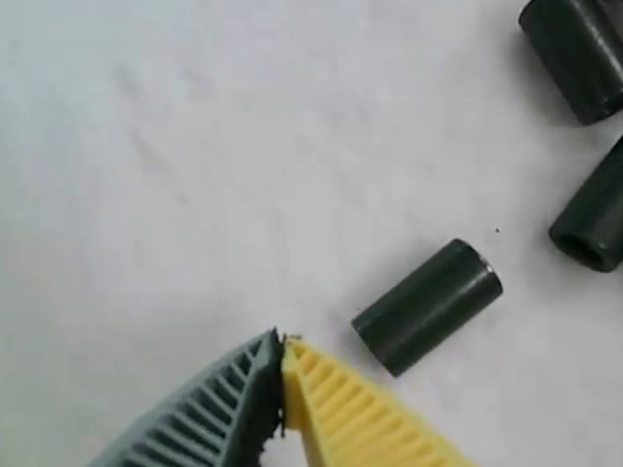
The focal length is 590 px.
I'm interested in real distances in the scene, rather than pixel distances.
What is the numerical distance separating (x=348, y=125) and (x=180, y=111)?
0.055m

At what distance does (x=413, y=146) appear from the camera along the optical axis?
176 mm

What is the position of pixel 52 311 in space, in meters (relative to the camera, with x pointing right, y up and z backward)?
(-0.078, -0.024, -0.179)

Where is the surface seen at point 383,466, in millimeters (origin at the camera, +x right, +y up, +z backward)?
(11, -36, -91)

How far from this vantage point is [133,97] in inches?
7.74

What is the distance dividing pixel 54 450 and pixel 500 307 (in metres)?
0.134

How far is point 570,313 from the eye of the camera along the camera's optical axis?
0.160 meters

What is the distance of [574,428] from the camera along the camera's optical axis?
0.156 m

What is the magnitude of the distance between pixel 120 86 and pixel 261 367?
0.124 meters

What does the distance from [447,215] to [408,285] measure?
2.5 cm

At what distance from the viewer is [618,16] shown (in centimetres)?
18.0

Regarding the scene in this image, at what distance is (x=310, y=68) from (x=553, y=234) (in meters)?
0.088

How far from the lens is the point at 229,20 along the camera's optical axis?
0.197 metres

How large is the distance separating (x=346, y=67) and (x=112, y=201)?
0.084 meters

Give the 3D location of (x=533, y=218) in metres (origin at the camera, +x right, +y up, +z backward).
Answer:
(0.063, 0.004, -0.168)

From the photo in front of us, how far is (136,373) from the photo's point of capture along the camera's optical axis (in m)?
0.171

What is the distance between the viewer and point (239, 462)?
0.096 meters

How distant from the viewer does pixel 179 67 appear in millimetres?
196
